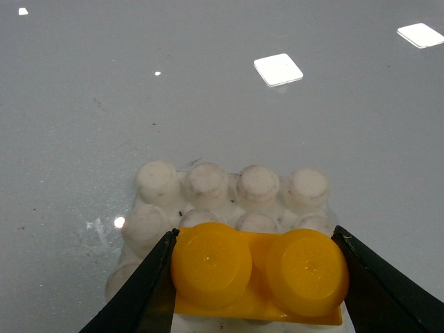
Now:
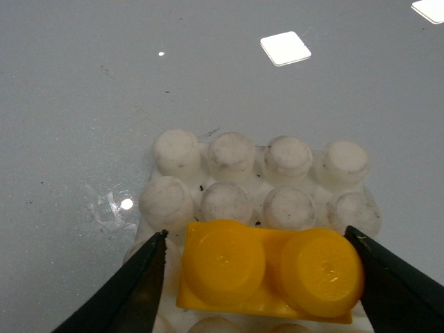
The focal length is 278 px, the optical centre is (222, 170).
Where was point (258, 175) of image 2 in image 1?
[232, 201]
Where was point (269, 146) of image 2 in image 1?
[240, 175]
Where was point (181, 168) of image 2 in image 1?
[161, 196]
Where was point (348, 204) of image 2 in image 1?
[309, 227]
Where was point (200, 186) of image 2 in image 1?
[179, 212]
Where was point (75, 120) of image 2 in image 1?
[67, 150]
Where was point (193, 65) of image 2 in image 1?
[178, 98]
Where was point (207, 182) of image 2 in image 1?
[185, 208]
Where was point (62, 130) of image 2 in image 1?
[55, 160]
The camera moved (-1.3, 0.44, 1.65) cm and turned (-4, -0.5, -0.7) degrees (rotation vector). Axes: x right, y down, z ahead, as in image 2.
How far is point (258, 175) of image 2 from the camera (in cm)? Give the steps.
Same point in image 1: (232, 201)
Lens distortion: small
Corrected for the turn = (232, 201) rotated by (4, 0.5, 0.7) degrees = (234, 182)
Disparity in x = 234 - 258 = -24 px
Pixels from centre = 234 - 222 = 12 px
Depth = (focal length * move right - pixels from centre * move ahead) / disparity = (278 * (-1.3) - 12 * 1.65) / (-24) = (-361.4 - 19.8) / (-24) = -381.2 / (-24) = 15.9 cm
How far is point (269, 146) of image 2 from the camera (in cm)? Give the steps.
Same point in image 1: (240, 175)
Lens distortion: small
Corrected for the turn = (240, 175) rotated by (4, 0.5, 0.7) degrees = (243, 156)
Disparity in x = 243 - 269 = -26 px
Pixels from centre = 243 - 222 = 21 px
Depth = (focal length * move right - pixels from centre * move ahead) / disparity = (278 * (-1.3) - 21 * 1.65) / (-26) = (-361.4 - 34.65) / (-26) = -396.05 / (-26) = 15.2 cm
